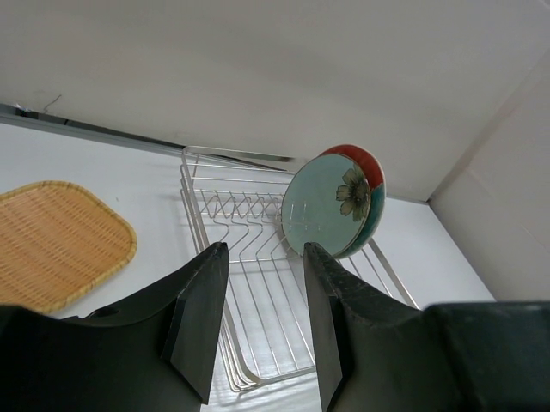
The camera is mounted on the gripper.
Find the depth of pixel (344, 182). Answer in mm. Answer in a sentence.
Measured from the camera, pixel (344, 182) is 597mm away.
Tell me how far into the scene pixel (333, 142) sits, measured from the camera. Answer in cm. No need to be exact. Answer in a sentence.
Pixel (333, 142) has a depth from the camera of 84cm.
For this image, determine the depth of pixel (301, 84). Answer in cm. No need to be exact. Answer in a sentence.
The camera is separated from pixel (301, 84) by 71cm.
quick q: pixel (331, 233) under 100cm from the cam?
Yes.
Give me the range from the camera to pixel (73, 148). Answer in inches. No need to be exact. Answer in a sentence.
The depth of pixel (73, 148) is 24in.
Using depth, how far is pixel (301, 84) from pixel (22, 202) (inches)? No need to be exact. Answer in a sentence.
The vector from pixel (301, 84) to pixel (22, 202) has a length of 21in.
